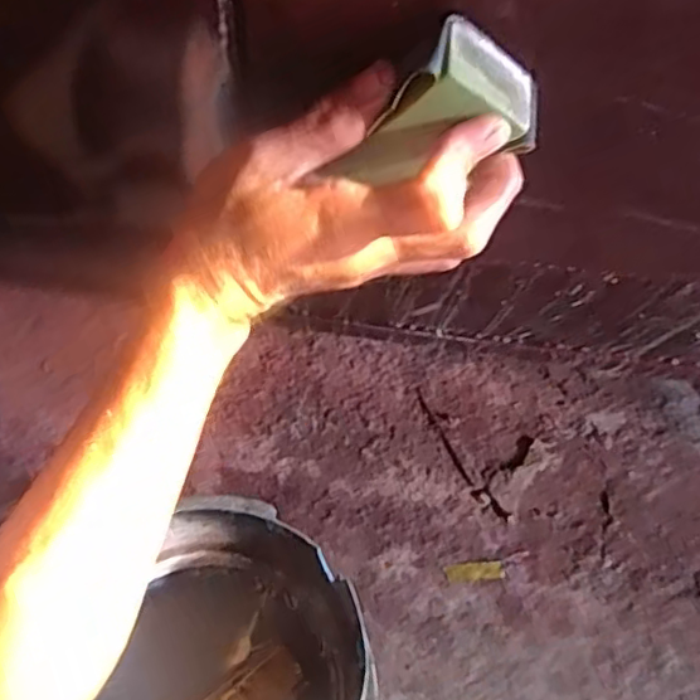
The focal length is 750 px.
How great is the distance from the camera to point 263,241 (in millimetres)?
344

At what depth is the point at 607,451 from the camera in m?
0.90

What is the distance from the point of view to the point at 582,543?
0.84 meters

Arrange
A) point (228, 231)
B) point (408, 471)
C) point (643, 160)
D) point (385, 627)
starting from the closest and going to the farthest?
1. point (228, 231)
2. point (643, 160)
3. point (385, 627)
4. point (408, 471)

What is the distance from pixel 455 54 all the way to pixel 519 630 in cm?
62.8

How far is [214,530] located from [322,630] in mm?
129

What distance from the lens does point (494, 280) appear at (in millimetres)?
477

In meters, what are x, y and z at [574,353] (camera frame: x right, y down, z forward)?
(0.173, 0.004, 0.606)

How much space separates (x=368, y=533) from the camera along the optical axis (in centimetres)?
82.5

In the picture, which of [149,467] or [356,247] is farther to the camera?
[149,467]

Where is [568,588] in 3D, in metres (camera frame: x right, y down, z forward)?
(0.233, 0.257, 0.808)

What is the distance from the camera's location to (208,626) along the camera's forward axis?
631 millimetres

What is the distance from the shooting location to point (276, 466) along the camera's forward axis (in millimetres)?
864

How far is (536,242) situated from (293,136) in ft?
0.54

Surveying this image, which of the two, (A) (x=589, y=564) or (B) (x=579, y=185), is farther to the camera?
(A) (x=589, y=564)

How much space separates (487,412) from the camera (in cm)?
92.0

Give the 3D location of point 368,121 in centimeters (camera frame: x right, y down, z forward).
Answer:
(0.7, -10.0, 34.6)

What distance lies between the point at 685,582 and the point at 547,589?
0.487ft

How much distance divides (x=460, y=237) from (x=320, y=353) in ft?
2.01

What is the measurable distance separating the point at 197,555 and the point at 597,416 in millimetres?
524

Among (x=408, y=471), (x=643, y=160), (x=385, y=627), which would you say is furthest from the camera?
(x=408, y=471)

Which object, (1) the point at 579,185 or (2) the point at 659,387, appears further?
(2) the point at 659,387

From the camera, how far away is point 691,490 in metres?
0.88
